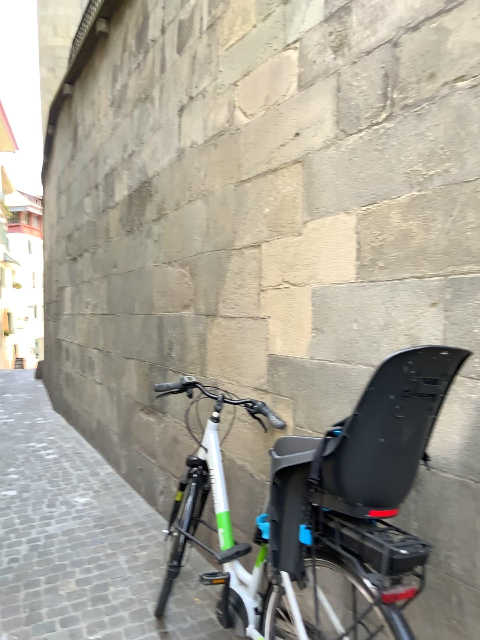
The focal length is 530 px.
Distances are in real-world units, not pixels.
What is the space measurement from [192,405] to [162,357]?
57cm

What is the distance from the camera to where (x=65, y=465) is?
4.84m

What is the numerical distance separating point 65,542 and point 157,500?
1.99ft

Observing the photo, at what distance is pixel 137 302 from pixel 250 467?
195 cm

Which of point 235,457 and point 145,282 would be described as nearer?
point 235,457

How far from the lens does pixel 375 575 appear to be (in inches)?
53.9

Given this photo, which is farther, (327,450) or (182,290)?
(182,290)

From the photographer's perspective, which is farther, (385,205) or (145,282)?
(145,282)

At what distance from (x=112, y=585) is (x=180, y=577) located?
347 millimetres

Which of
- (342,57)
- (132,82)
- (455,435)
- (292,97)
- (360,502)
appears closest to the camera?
(360,502)

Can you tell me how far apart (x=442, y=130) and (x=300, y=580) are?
1.44 metres

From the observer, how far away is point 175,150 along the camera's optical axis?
344cm

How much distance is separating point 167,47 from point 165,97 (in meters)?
0.33

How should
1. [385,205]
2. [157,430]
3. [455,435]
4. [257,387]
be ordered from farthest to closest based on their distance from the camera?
[157,430] > [257,387] > [385,205] > [455,435]

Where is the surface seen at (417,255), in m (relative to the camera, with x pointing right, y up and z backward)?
(0.56, 0.20, -1.68)

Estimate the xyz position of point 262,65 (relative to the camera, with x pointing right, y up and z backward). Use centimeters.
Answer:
(10, 120, -250)

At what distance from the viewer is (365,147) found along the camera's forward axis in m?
1.90

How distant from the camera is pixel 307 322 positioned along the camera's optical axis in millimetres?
2170

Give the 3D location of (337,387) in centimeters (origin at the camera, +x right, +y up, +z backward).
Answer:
(37, -26, -202)

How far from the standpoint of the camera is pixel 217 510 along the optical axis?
87.1 inches

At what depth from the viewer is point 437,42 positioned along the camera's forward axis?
163 cm

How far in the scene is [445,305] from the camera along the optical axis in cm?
159

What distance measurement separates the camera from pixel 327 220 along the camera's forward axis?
6.80 ft
